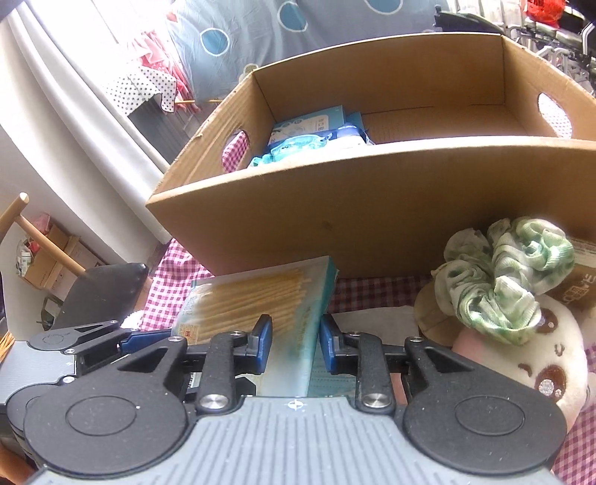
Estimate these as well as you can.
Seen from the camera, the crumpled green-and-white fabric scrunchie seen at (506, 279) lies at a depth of 9.2 cm.
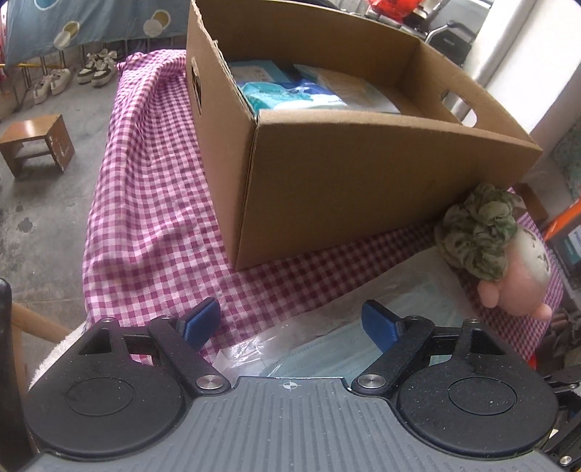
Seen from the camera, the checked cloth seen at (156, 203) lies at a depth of 17.5 cm.
